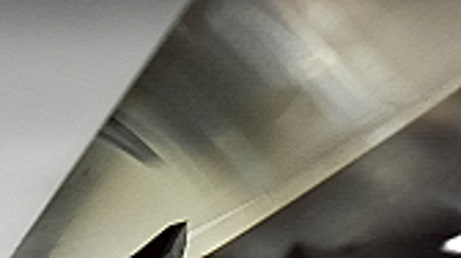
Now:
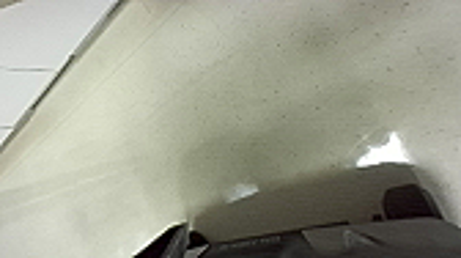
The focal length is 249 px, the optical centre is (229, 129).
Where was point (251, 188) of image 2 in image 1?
out of view
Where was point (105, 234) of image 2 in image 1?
out of view
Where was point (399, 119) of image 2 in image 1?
out of view
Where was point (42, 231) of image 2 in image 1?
out of view
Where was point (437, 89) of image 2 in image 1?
out of view
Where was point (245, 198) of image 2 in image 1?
out of view
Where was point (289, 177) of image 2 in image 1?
out of view
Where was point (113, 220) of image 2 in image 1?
out of view
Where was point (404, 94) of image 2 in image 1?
out of view
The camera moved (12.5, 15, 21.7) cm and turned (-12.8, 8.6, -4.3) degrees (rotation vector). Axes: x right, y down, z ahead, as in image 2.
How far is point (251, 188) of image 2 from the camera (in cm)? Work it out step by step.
Match in image 1: out of view, so can't triangulate
Depth by eye ≈ 70.0 cm
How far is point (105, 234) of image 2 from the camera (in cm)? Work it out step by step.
Match in image 1: out of view, so can't triangulate
Depth by eye ≈ 107.1 cm
